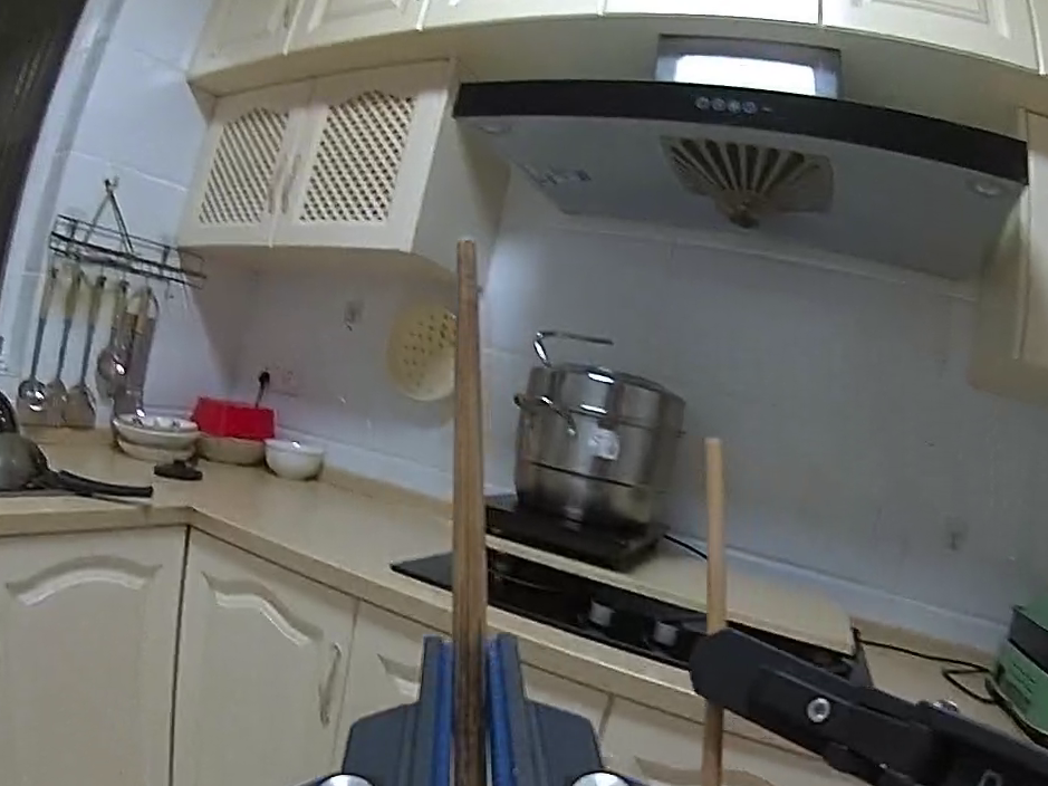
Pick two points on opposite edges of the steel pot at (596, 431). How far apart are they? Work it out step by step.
Actual size ~ 27.1 cm
Edges: (519, 413), (677, 450)
Size in pixels = sqrt((677 - 519)**2 + (450 - 413)**2) = 162 px
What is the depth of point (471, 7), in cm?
106.4
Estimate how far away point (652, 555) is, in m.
1.164
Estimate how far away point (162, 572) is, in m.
1.165
